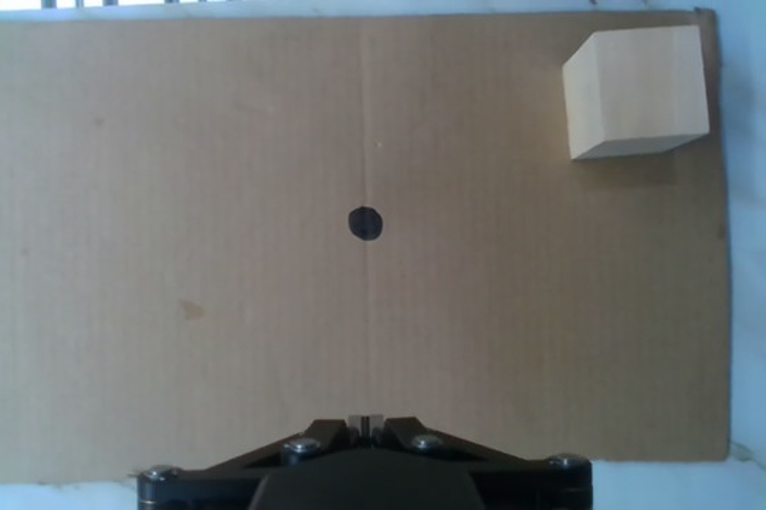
Edge to edge, the cube at 633,72 spans 8 cm.
